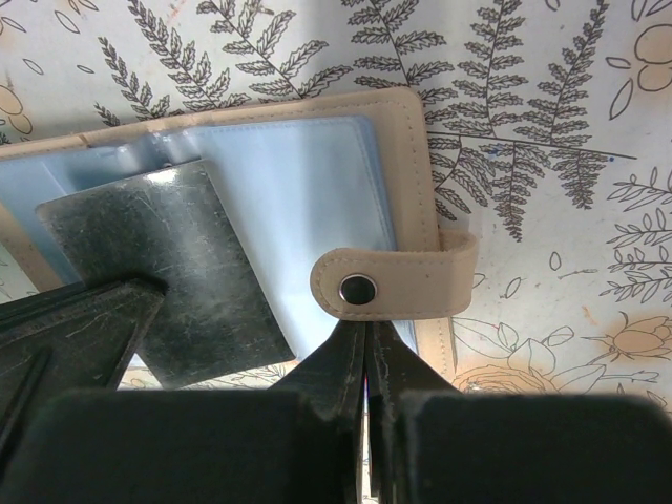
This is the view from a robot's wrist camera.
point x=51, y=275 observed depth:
18 cm
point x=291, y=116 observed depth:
12 cm
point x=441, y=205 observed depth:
12 cm
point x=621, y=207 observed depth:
11 cm
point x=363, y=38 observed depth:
10 cm
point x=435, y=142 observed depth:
11 cm
